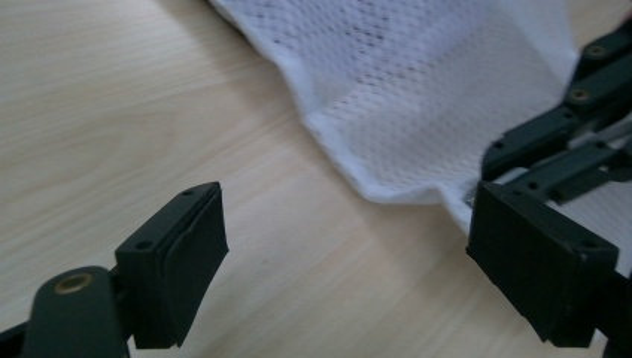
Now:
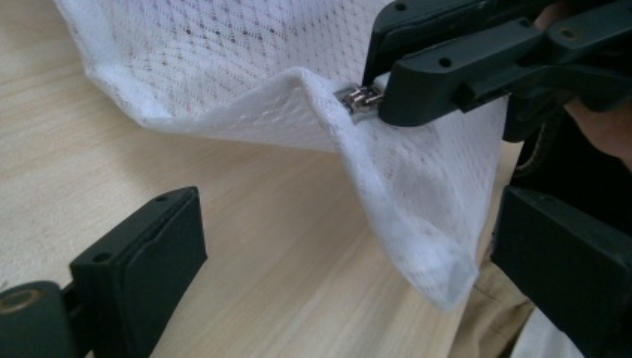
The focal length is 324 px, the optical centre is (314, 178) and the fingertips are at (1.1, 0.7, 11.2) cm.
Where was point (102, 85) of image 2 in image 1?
[311, 132]
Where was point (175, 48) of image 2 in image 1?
[353, 96]
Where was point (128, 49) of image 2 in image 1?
[323, 100]
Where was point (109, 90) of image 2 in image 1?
[316, 136]
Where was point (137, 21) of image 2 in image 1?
[329, 79]
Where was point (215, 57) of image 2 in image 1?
[382, 100]
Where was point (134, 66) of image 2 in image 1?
[328, 113]
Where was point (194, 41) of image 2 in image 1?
[365, 88]
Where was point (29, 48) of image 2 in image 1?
[261, 108]
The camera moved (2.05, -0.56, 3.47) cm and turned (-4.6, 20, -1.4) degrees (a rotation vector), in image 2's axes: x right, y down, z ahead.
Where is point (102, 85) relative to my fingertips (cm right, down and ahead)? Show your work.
Match in image 1: (311, 132)
Lens distortion: small
Without the rotation = (311, 132) rotated by (4.6, -20, 1.4) degrees = (193, 99)
Parallax in x = 193 - 102 = 91 px
Pixels from centre = 193 - 314 = -121 px
Depth = (focal length · move right - pixels from centre · move ahead) / parallax = (324 · 2.05 - (-121) · 3.47) / 91 = (664.2 - (-419.87)) / 91 = 1084.07 / 91 = 11.9 cm
Right of the camera = (x - centre x) · depth / focal length = (102 - 314) · 11.9 / 324 = -7.8 cm
Down from the camera = (y - centre y) · depth / focal length = (85 - 178) · 11.9 / 324 = -3.4 cm
Offset = (right, down, depth) - fingertips = (-7.8, -3.4, 11.9) - (1.1, 0.7, 11.2) = (-8.9, -4.1, 0.7) cm
Between the fingers? no
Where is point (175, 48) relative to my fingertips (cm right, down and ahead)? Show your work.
Match in image 1: (353, 96)
Lens distortion: small
Without the rotation = (353, 96) rotated by (4.6, -20, 1.4) degrees = (240, 65)
Parallax in x = 240 - 175 = 65 px
Pixels from centre = 240 - 314 = -74 px
Depth = (focal length · move right - pixels from centre · move ahead) / parallax = (324 · 2.05 - (-74) · 3.47) / 65 = (664.2 - (-256.78)) / 65 = 920.98 / 65 = 14.2 cm
Right of the camera = (x - centre x) · depth / focal length = (175 - 314) · 14.2 / 324 = -6.1 cm
Down from the camera = (y - centre y) · depth / focal length = (48 - 178) · 14.2 / 324 = -5.7 cm
Offset = (right, down, depth) - fingertips = (-6.1, -5.7, 14.2) - (1.1, 0.7, 11.2) = (-7.2, -6.4, 3.0) cm
Between the fingers? no
